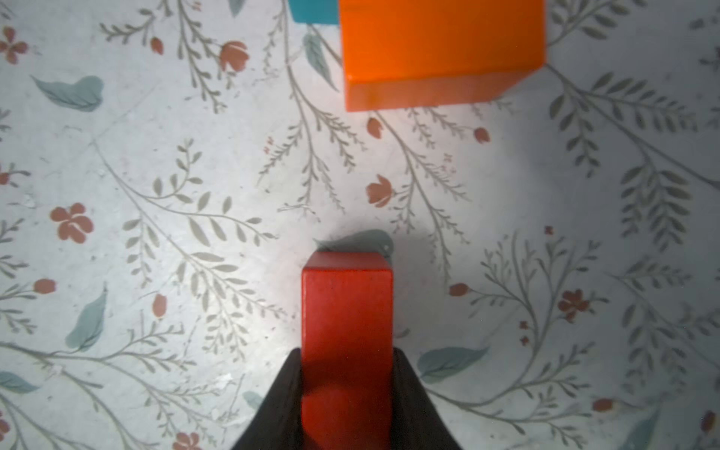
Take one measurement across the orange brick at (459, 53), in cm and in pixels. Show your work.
Real size: about 6.0 cm
Edges: (343, 55), (545, 53)
Size in pixels = sqrt((545 - 343)^2 + (55 - 53)^2) = 202 px
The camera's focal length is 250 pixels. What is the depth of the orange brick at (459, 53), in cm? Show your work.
Depth = focal length * real size / size in pixels = 250 * 6.0 / 202 = 7.4 cm
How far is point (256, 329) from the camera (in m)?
0.110
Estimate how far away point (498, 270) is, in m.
0.109
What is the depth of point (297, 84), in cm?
10.2
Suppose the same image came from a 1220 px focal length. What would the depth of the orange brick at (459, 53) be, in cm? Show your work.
Depth = focal length * real size / size in pixels = 1220 * 6.0 / 202 = 36.2 cm
